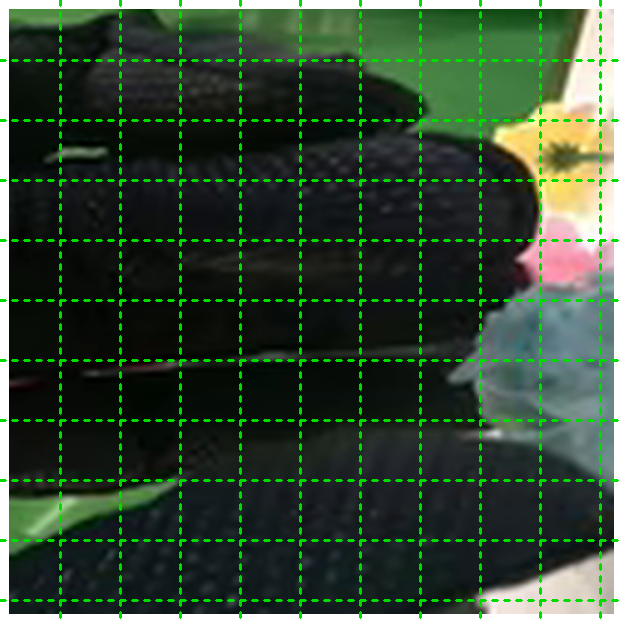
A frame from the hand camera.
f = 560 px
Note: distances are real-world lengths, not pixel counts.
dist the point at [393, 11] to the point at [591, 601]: 1340 millimeters
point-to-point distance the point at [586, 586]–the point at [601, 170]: 147 millimeters
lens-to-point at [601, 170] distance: 220 millimeters
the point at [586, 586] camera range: 137 millimeters
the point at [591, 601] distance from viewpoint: 135 millimeters
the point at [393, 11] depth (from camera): 1244 millimeters
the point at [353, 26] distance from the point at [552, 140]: 1176 millimeters
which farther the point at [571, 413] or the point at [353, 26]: the point at [353, 26]
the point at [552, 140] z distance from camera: 233 millimeters
